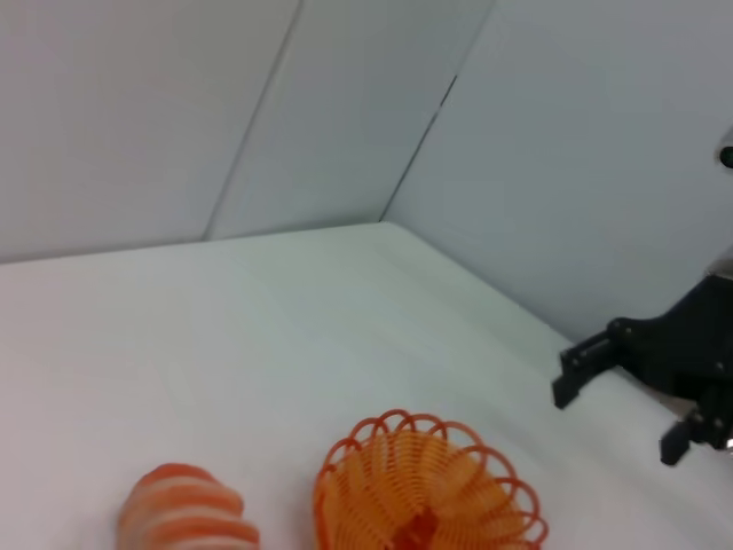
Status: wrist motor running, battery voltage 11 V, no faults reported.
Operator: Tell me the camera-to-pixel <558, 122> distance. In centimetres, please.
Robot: approximately 86.5 centimetres
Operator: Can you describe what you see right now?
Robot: I see a white table against pale grey panels, with a woven basket and a ridged orange-and-pale item near the bottom, and a black mechanical gripper-like part on the right.
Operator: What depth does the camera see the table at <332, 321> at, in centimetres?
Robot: approximately 63.2 centimetres
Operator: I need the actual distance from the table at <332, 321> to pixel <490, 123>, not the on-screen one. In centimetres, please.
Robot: approximately 41.3 centimetres
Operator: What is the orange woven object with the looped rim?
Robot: A basket.
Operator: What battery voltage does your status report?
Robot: 11 V.
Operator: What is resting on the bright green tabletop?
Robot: The tabletop is white, not green; a woven basket and a striped, rounded item are on it.
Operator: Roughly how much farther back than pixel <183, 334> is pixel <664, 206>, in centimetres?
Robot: approximately 31.7 centimetres
